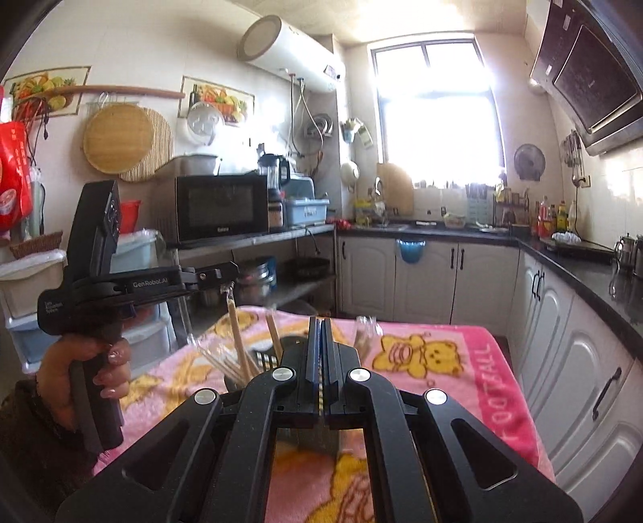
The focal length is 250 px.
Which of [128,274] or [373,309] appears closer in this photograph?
[128,274]

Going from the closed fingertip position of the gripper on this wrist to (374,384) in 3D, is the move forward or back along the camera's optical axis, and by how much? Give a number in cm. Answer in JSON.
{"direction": "back", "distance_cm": 5.7}

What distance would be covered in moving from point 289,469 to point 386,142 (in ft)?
7.720

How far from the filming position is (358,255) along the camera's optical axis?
5.557 feet

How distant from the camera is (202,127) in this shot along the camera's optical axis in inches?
43.70

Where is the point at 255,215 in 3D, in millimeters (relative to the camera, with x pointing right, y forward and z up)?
(-262, 988, 202)

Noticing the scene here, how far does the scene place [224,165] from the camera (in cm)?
132.1

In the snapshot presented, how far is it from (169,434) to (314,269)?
5.046 feet

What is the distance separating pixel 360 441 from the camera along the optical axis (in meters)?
0.297

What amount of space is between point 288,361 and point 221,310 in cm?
116.0

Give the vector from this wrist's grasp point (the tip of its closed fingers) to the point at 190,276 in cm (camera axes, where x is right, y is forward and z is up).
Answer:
(-9.8, 4.0, 2.8)

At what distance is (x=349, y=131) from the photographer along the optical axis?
188.1cm

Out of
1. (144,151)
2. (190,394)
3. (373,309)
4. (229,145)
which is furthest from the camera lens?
(373,309)

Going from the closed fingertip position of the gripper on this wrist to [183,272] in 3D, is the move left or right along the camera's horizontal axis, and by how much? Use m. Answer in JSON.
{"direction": "left", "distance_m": 0.099}

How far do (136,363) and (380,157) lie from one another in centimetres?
223.1

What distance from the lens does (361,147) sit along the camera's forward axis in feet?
6.691

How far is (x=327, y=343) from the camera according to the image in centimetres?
10.1

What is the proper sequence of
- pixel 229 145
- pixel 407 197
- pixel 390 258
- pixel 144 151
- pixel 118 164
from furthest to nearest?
pixel 407 197, pixel 390 258, pixel 229 145, pixel 144 151, pixel 118 164

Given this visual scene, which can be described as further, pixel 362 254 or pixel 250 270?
pixel 362 254

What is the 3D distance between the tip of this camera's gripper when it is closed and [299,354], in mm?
34

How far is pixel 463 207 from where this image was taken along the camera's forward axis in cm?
168.6

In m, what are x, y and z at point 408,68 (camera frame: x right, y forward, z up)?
(0.873, 1.722, 1.917)

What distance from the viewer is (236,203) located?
93.5 centimetres

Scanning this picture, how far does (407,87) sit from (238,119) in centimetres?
161.6

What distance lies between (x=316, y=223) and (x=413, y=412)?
159.9 cm

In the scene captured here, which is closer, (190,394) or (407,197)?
(190,394)

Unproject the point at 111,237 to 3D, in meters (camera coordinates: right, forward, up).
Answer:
(-0.177, 0.155, 0.023)
